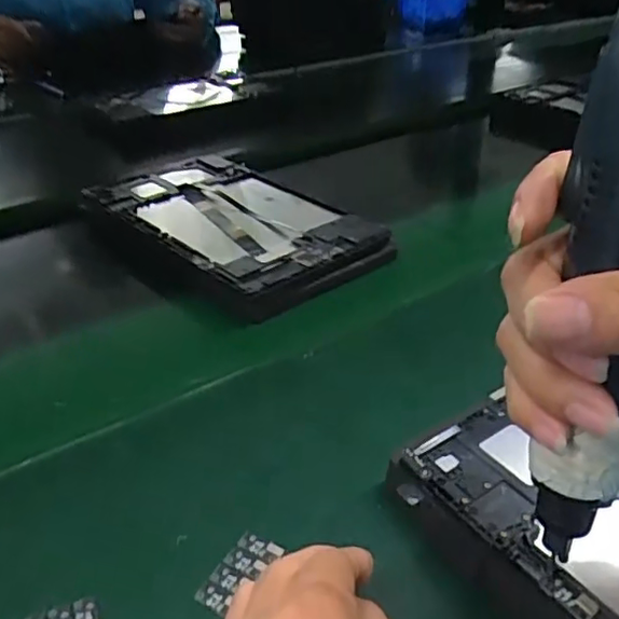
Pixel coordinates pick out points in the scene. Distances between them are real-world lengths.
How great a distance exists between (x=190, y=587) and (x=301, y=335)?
19.2 centimetres

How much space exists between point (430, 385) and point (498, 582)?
0.165 metres

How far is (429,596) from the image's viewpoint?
10.60 inches

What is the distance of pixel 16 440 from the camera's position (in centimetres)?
35.8

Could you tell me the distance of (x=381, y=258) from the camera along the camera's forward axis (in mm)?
512

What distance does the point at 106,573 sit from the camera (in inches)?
11.24

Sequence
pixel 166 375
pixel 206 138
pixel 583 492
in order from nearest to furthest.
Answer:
pixel 583 492 < pixel 166 375 < pixel 206 138

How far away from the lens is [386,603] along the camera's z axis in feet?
0.907

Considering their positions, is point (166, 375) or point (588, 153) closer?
point (588, 153)

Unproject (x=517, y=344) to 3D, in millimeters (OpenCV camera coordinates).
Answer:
(70, 12, 218)

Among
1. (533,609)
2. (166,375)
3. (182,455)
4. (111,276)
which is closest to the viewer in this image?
(533,609)

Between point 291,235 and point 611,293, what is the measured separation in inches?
13.51

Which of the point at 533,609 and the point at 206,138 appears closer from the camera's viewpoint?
the point at 533,609

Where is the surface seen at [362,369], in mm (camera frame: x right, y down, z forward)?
(35, 39, 422)

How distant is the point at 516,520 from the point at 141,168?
0.612m

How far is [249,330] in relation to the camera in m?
0.440

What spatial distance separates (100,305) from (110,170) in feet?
1.206

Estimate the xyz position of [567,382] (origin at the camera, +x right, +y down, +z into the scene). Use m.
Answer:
(0.080, 0.023, 0.201)

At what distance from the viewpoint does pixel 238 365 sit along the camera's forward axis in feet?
1.336

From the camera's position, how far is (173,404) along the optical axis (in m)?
0.379

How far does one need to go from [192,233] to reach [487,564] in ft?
1.091

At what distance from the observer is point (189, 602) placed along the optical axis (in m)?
0.277
